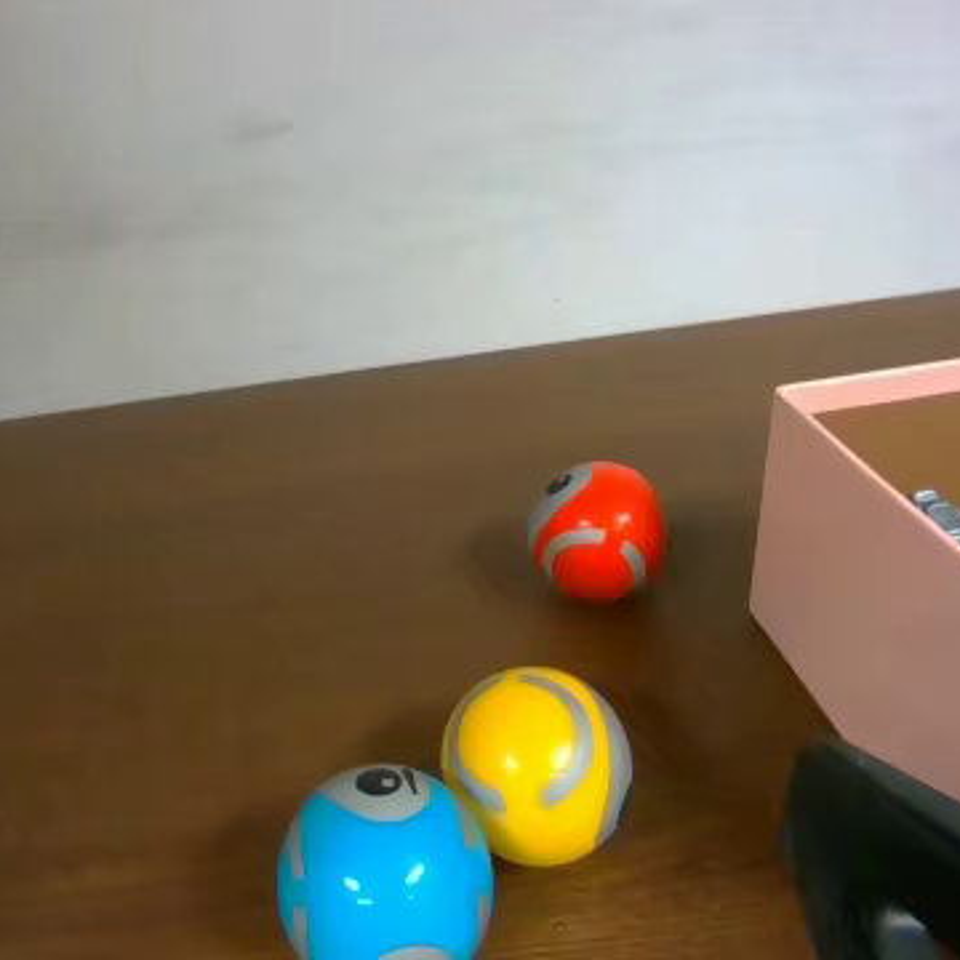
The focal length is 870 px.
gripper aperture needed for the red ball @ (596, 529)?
54mm
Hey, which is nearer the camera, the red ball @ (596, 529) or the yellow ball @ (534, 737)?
the yellow ball
